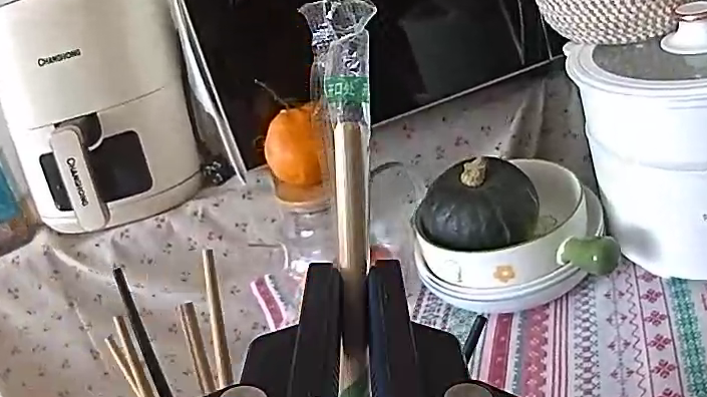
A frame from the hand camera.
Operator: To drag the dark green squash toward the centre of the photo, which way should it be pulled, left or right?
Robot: left
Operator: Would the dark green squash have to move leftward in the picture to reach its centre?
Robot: yes
